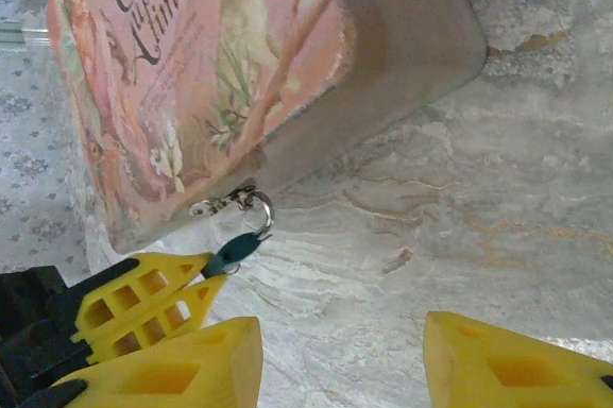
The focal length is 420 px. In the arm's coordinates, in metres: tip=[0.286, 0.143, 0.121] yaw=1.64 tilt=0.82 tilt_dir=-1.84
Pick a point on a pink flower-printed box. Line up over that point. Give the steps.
Pink flower-printed box: pixel (232, 53)
Spot straight below the gripper: (529, 224)
Gap right in the image ≈ -0.070 m
Gap up in the image ≈ 0.067 m
Image right, in the arm's axes = (cos(yaw), sin(yaw)) = (cos(1.64), sin(1.64)) = (-0.069, 0.998)
Image up, in the arm's axes = (-sin(yaw), cos(yaw)) = (-0.998, -0.069)
Move = gap right × image right + gap up × image up = -0.070 × (-0.069, 0.998) + 0.067 × (-0.998, -0.069) = (-0.062, -0.074) m
Target = tip + move = (0.286, 0.143) + (-0.062, -0.074) = (0.224, 0.069) m
Length of the move = √((-0.062)² + (-0.074)²) = 0.097 m
Lined up to begin with (within 0.02 m)? 0.097 ≥ 0.02, so no
